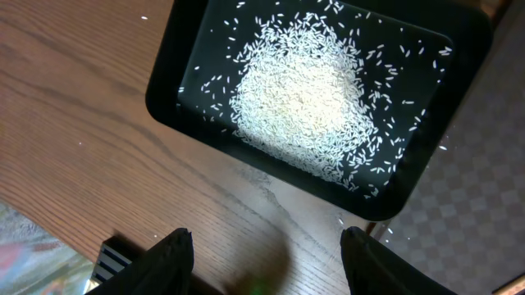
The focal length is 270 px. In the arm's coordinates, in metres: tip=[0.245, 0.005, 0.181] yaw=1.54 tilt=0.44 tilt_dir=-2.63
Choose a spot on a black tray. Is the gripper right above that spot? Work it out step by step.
Black tray: pixel (435, 24)
Spot straight below the gripper: (306, 165)
Error right in the image ~ 0.110 m
Error up in the image ~ 0.131 m
Image right, in the arm's axes = (cos(yaw), sin(yaw)) = (cos(1.54), sin(1.54)) = (0.031, 1.000)
Image up, in the arm's axes = (-sin(yaw), cos(yaw)) = (-1.000, 0.031)
Move = error right * image right + error up * image up = 0.110 * (0.031, 1.000) + 0.131 * (-1.000, 0.031) = (-0.128, 0.114) m
New position = tip + move = (0.245, 0.005) + (-0.128, 0.114) = (0.117, 0.119) m
Distance to move = sqrt((-0.128)**2 + 0.114**2) = 0.171 m
Lined up (within 0.02 m)? 0.171 >= 0.02, so no
